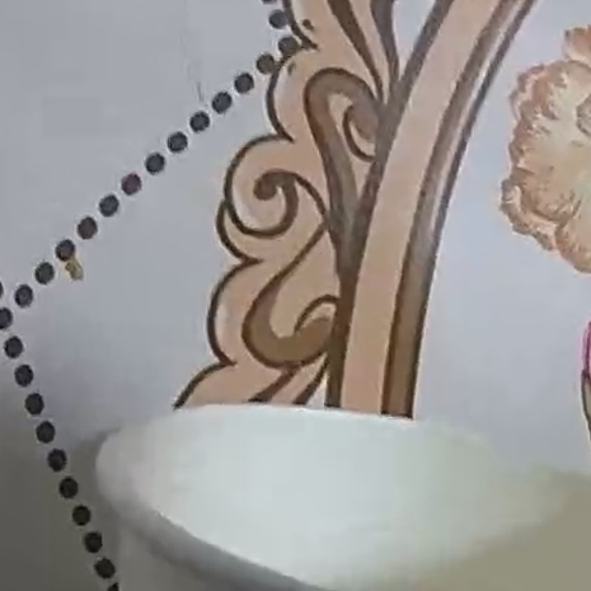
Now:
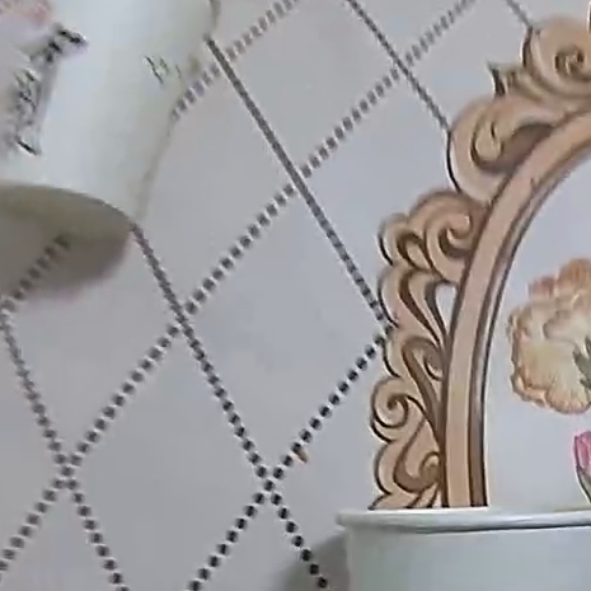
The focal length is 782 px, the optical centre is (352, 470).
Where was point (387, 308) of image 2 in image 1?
[294, 7]
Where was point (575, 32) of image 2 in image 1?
out of view
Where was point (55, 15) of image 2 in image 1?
out of view
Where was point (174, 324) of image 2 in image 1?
out of view
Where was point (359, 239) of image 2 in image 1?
out of view
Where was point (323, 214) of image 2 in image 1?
out of view
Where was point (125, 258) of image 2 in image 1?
out of view
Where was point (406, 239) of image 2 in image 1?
out of view
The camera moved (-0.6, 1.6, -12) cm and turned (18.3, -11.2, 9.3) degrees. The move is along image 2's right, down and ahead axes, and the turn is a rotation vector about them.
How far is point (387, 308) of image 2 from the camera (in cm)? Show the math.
Match in image 1: (294, 7)
Lens distortion: too large to triangulate
Estimated depth ≈ 24.8 cm
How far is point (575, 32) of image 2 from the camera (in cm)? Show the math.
Match in image 1: out of view, so can't triangulate
Estimated depth ≈ 26.4 cm
